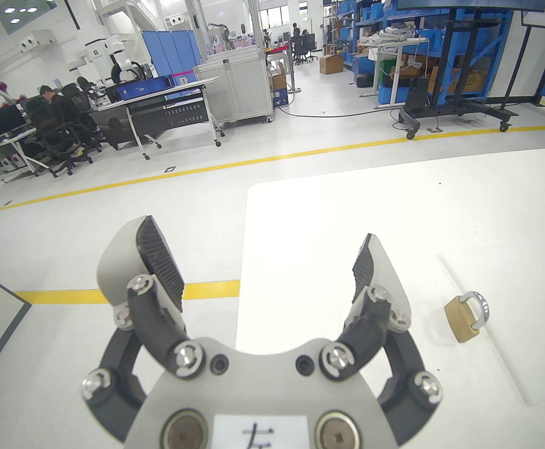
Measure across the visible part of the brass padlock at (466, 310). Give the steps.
Physical size ≈ 4.3 cm
Opposite edges: (459, 296), (478, 334)
Apparent size = √((478 - 459)² + (334 - 296)²) = 42 px
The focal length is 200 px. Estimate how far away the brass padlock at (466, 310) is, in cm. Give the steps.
Distance from the camera = focal length · physical size / apparent size = 200 · 4.3 / 42 = 20.5 cm
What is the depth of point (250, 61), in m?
2.459
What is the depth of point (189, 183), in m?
2.026
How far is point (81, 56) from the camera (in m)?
2.739
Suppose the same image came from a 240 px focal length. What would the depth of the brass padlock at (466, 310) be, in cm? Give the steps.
Distance from the camera = focal length · physical size / apparent size = 240 · 4.3 / 42 = 24.6 cm
